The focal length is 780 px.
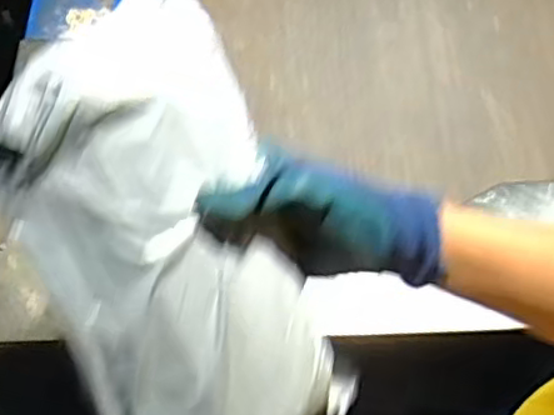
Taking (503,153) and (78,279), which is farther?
(503,153)

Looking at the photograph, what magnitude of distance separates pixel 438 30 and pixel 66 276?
598 millimetres

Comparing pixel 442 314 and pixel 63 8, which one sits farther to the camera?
pixel 63 8

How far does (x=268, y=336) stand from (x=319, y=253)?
0.07 meters

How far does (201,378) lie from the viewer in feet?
1.56

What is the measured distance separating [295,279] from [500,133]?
1.382 feet

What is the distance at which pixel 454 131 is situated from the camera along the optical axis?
0.85 meters

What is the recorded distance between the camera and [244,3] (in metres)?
0.97

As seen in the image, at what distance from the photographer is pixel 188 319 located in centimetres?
47.5

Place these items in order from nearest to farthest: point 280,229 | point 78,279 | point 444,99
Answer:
point 78,279 < point 280,229 < point 444,99

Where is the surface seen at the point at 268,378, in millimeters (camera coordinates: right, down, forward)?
(-6, 109, 495)

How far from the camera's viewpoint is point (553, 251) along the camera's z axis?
513 millimetres

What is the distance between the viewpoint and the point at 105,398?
1.495 feet

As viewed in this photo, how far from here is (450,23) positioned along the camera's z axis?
923mm

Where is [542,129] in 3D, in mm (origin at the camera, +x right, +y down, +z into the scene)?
(276, -80, 858)

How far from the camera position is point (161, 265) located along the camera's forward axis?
1.540 feet

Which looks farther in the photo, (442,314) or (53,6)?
(53,6)

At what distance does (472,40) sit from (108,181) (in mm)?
574

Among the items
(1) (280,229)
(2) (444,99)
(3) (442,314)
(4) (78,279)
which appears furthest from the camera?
(2) (444,99)

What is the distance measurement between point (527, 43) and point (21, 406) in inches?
26.17

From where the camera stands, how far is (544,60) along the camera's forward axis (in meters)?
0.91

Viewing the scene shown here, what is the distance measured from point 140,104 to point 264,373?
0.18 meters

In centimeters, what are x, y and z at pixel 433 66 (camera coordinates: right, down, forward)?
(16.7, -15.0, 87.7)
